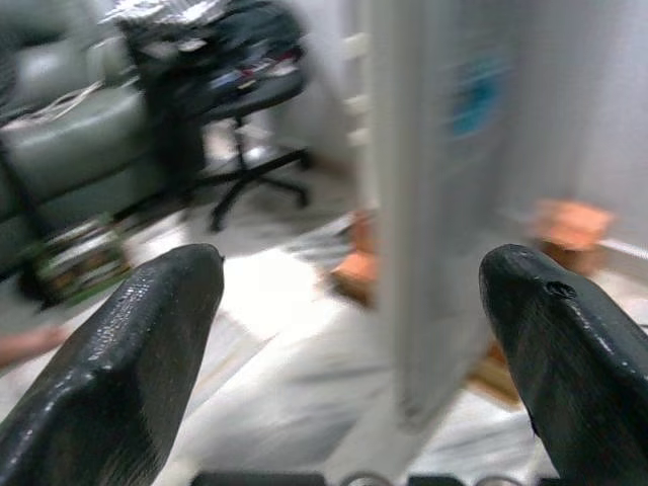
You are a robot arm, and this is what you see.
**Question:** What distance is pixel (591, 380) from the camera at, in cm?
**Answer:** I'd say 6.2 centimetres.

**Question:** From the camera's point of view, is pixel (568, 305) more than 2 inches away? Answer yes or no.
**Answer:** yes

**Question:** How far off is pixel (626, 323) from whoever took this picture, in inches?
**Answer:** It's roughly 2.6 inches from the lens.

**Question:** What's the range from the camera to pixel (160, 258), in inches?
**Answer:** Estimated at 3.3 inches.

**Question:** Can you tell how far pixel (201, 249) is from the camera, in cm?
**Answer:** About 9.3 centimetres from the camera.

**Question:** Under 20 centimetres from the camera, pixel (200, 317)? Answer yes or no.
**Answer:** yes

